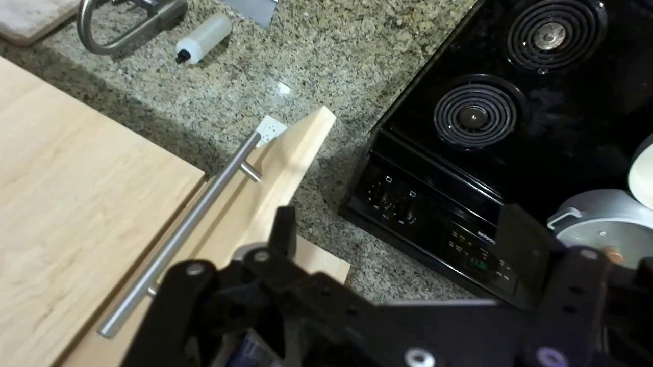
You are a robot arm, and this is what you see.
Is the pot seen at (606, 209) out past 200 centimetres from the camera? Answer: No
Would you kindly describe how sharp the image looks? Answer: The image is somewhat soft and low in resolution, though the main objects are still easy to make out.
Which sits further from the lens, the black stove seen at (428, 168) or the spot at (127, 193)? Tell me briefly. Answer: It would be the black stove seen at (428, 168).
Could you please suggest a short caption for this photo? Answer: A gripper hovers in a kitchen near a wooden cabinet door, a granite countertop and a black stove.
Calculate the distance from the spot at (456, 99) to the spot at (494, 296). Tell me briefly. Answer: Just about 51.5 centimetres.
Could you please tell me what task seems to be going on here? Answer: The gripper seems to be working near a partly open cabinet door, perhaps opening or closing it, though a single photo can't confirm this.
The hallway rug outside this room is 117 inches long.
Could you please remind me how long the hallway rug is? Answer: The hallway rug is 117 inches long, according to the note given.
